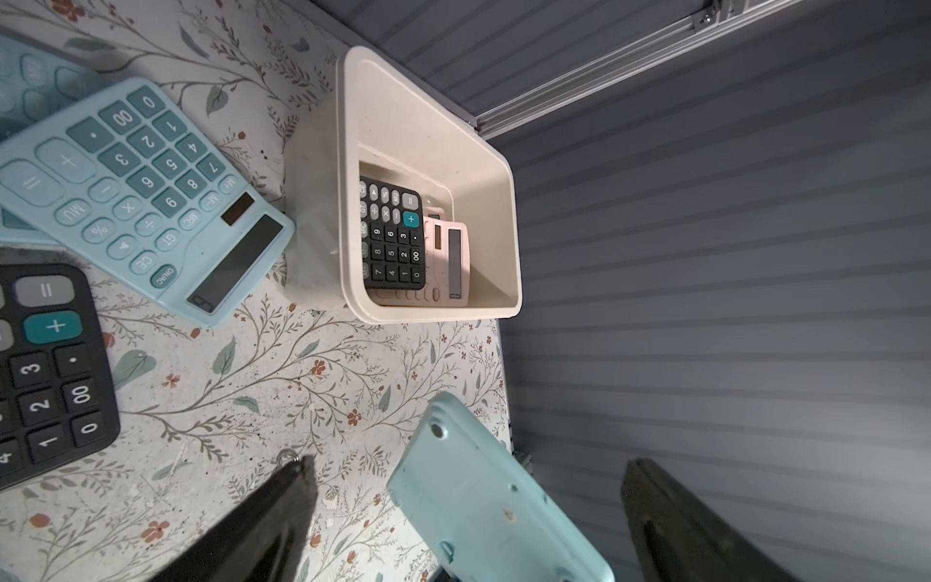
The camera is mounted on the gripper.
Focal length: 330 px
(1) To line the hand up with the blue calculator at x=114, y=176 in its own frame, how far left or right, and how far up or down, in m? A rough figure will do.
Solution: 0.24 metres to the left, then 0.05 metres up
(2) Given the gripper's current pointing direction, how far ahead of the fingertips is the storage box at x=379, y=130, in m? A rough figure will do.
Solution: 0.34 metres
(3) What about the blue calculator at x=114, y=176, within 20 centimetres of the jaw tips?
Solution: nope
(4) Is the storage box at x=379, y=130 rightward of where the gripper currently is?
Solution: nope
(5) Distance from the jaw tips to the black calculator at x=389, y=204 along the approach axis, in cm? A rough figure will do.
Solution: 32 centimetres
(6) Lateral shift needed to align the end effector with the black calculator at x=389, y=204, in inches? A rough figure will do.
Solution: 3 inches to the left
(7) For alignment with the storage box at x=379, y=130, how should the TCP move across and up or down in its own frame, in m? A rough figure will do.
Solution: 0.09 metres to the left, then 0.07 metres up
